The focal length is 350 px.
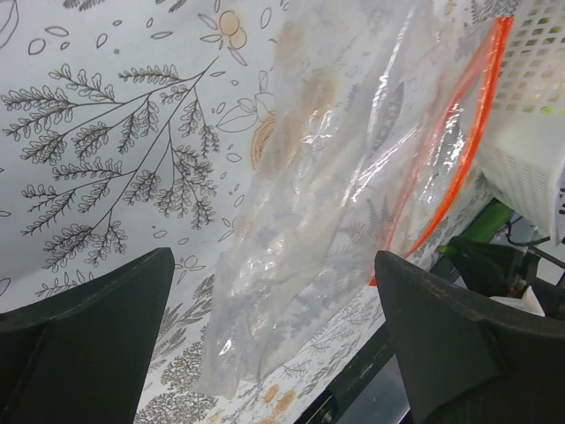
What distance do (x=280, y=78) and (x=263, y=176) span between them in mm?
56

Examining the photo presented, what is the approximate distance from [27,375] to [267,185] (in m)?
0.17

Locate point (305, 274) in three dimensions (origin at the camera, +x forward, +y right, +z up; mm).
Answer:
(286, 24, -49)

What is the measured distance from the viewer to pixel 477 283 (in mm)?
454

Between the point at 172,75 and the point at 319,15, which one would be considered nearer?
the point at 172,75

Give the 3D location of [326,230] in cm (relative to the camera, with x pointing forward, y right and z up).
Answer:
(27.9, 4.1, -1.3)

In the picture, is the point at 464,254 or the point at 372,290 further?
the point at 464,254

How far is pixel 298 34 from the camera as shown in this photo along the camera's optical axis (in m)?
0.18

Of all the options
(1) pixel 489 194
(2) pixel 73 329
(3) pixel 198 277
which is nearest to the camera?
(2) pixel 73 329

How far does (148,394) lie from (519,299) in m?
0.40

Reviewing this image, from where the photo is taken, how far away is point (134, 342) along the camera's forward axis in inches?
4.38

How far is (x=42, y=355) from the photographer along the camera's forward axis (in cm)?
6.8

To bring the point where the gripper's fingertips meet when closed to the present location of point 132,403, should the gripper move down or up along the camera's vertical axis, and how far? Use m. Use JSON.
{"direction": "down", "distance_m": 0.043}

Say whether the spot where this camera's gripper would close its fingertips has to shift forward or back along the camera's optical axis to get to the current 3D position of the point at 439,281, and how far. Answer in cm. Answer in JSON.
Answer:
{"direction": "back", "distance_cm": 4.5}

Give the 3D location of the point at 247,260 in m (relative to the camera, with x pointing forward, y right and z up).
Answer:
(0.232, -0.019, -0.030)

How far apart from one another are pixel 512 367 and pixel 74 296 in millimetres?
100

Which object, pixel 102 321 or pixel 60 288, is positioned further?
pixel 60 288

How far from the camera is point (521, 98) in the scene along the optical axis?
35.0 cm

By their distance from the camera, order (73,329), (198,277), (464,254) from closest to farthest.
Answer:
(73,329)
(198,277)
(464,254)

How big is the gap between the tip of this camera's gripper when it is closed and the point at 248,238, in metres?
0.08

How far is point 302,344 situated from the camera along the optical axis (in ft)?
1.09

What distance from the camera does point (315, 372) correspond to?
38.2 cm

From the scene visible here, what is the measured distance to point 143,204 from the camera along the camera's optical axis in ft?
0.55

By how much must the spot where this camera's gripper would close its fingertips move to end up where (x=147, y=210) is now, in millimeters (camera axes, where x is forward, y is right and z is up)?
(20, -61, 20)

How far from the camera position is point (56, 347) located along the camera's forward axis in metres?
0.07

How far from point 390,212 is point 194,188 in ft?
0.73

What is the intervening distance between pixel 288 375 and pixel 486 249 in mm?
318
